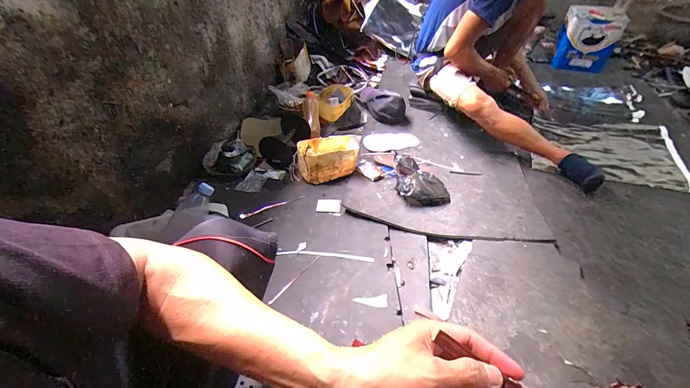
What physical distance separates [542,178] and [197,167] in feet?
3.732

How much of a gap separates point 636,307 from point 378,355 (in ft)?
2.489

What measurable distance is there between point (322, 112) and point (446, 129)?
553 millimetres

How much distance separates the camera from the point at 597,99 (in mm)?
1445

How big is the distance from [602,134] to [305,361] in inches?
60.53

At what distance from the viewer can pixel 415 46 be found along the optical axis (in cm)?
140.5

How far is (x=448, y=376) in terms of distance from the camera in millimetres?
241

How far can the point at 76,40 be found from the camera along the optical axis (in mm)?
622

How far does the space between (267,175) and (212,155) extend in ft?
0.606

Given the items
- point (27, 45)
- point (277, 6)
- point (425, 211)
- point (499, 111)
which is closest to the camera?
point (27, 45)

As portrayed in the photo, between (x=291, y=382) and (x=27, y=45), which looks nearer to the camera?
(x=291, y=382)

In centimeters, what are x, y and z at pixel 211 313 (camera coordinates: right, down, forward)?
(-11.9, 10.7, 27.9)

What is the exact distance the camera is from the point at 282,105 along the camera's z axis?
4.299ft

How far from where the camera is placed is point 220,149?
101.1 cm

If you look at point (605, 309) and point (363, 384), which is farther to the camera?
point (605, 309)

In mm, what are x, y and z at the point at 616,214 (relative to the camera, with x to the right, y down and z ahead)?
(797, 59, 918)

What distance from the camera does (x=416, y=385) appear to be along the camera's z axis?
0.773ft

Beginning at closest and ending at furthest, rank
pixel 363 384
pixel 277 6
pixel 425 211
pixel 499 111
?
pixel 363 384
pixel 425 211
pixel 499 111
pixel 277 6

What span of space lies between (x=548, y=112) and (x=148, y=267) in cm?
161.4

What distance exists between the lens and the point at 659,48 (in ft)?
5.748

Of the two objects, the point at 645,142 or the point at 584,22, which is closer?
the point at 645,142

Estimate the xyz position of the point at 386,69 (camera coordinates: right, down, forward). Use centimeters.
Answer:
(22.5, -68.6, 171.3)

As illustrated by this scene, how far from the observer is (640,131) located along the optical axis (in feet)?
4.138
